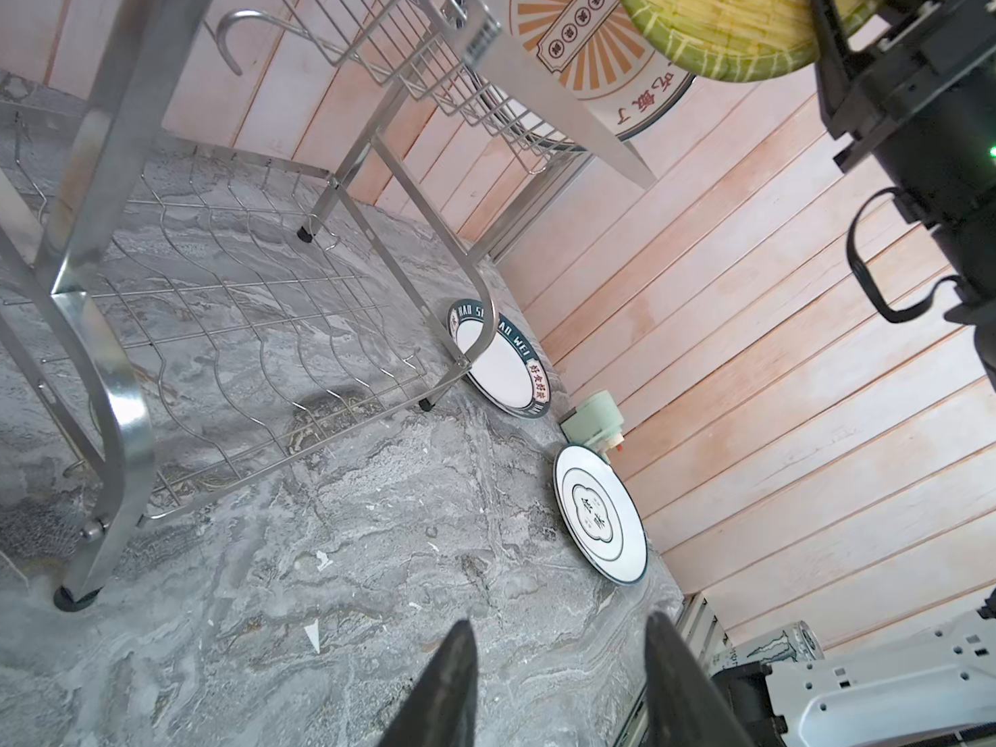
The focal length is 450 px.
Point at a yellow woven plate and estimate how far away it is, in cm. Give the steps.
Location: (720, 15)
Opposite edges: (633, 22), (810, 22)
Span in the image = 810 - 633 = 177 px
Real span ≈ 9.8 cm
Distance = focal length × real span / span in the image = 450 × 9.8 / 177 = 24.9 cm
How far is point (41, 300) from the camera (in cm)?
17.0
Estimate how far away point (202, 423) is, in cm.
33.2
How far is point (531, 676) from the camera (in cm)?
42.7
